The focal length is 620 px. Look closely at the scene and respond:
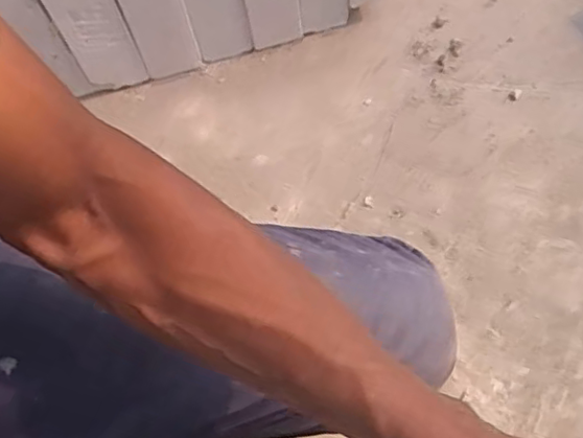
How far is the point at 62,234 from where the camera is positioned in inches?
12.60

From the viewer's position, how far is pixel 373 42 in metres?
0.90

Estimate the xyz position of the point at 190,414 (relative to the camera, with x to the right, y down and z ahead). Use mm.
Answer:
(-62, 125, 435)

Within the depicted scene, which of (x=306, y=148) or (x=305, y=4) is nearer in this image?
(x=306, y=148)

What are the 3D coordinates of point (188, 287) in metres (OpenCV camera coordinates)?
(-0.047, 0.032, 0.314)

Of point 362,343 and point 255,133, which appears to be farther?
point 255,133

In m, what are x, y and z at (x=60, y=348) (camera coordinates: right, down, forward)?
(-0.139, 0.078, 0.424)

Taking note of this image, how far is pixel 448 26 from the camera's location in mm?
887

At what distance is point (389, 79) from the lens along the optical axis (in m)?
0.86

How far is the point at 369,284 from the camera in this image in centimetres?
47.1

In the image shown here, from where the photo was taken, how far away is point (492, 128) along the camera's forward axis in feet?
2.64

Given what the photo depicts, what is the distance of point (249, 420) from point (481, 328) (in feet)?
1.06

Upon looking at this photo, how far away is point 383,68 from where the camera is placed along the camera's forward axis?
874mm

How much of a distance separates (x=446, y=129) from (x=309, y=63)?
0.23 m

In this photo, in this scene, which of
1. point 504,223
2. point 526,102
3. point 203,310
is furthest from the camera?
point 526,102

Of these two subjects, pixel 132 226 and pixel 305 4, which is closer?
pixel 132 226

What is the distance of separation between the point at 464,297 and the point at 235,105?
39.6cm

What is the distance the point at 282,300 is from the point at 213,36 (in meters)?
0.64

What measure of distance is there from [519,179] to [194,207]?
550 mm

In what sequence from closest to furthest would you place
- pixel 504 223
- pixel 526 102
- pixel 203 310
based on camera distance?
pixel 203 310
pixel 504 223
pixel 526 102

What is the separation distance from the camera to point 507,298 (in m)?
0.69

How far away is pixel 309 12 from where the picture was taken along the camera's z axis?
892 millimetres

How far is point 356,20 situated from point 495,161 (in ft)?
1.02
